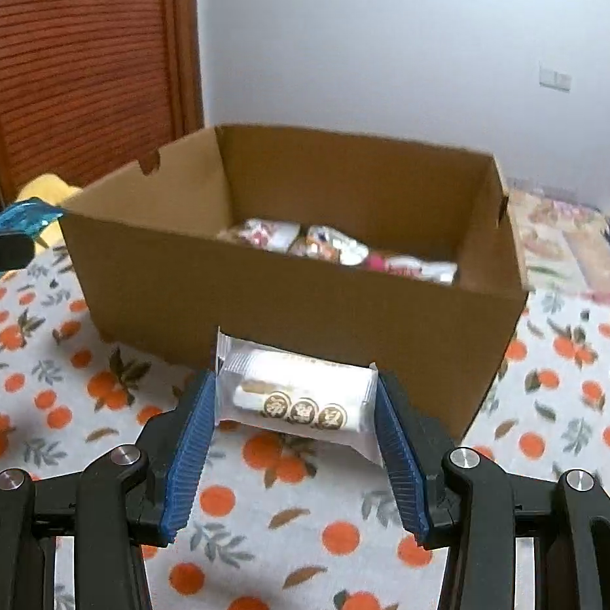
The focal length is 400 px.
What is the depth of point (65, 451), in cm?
22.1
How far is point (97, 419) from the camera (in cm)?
24.6
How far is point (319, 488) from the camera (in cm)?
21.1
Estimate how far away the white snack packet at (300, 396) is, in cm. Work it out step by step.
Actual span ≈ 2.3 cm
Opposite edges: (292, 433), (309, 356)
Span in pixels = √((309 - 292)² + (433 - 356)²) = 79 px
Distance = focal length × actual span / span in pixels = 400 × 2.3 / 79 = 11.6 cm
